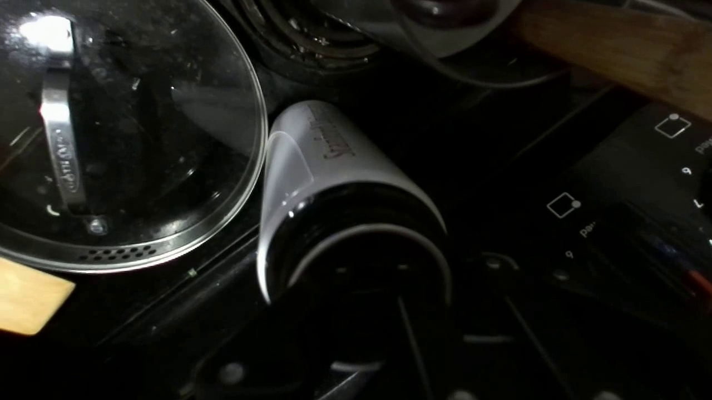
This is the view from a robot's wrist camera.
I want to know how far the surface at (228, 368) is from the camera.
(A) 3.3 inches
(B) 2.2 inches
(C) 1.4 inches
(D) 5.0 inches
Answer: A
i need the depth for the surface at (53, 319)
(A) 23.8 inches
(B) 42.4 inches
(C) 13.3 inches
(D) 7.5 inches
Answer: C
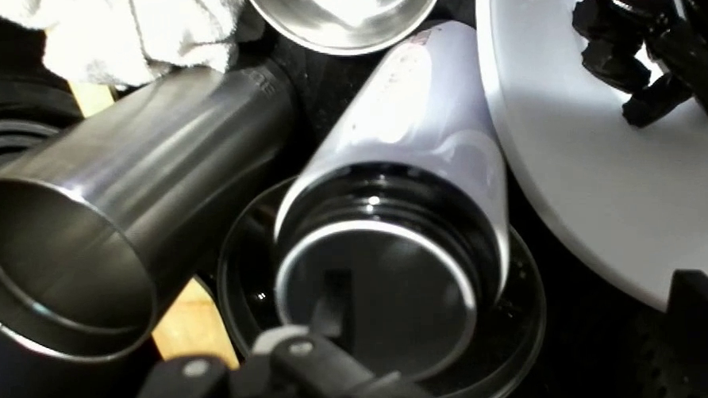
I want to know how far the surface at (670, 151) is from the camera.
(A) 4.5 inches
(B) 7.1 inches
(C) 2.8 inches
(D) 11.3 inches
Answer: D
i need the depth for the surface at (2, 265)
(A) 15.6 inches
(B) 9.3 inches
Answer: B
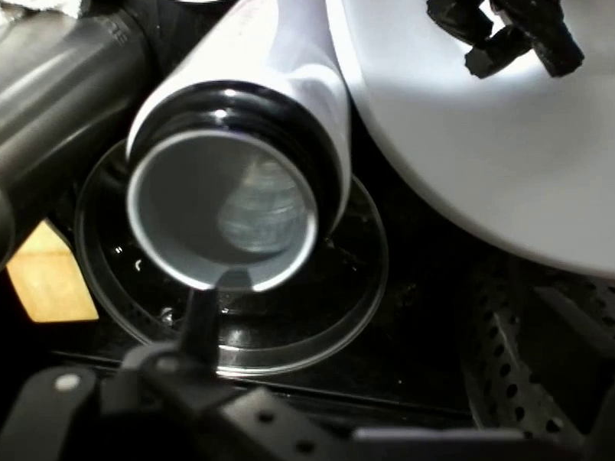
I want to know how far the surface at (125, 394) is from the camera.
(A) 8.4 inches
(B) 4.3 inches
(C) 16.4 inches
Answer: B
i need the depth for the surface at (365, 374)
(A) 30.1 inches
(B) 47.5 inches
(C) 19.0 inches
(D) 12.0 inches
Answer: C
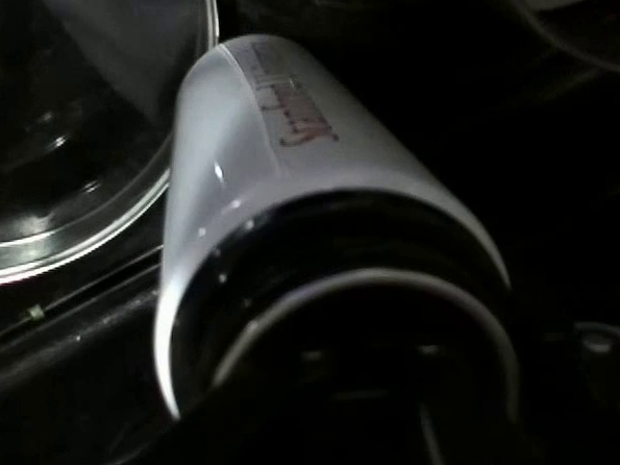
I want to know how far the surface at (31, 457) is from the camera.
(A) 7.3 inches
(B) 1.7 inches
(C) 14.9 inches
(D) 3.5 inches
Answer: C
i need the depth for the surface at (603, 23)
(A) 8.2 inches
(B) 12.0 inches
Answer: A
